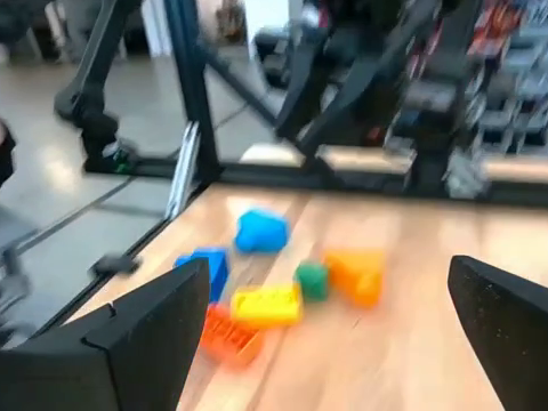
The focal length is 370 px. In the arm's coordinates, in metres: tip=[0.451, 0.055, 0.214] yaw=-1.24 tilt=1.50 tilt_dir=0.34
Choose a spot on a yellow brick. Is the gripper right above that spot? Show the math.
Yellow brick: at (266, 307)
Going straight down, the gripper lands: below the image
Offset right in the image ≈ -0.045 m
Offset up in the image ≈ 0.188 m
Image right, in the arm's axes = (cos(yaw), sin(yaw)) = (cos(-1.24), sin(-1.24)) = (0.325, -0.946)
Image up, in the arm's axes = (-sin(yaw), cos(yaw)) = (0.946, 0.325)
Move = offset right × image right + offset up × image up = -0.045 × (0.325, -0.946) + 0.188 × (0.946, 0.325) = (0.163, 0.104) m
Goal = tip + move = (0.451, 0.055) + (0.163, 0.104) = (0.614, 0.159) m
Length of the move = √(0.163² + 0.104²) = 0.193 m
Lined up (within 0.02 m)? 0.193 ≥ 0.02, so no
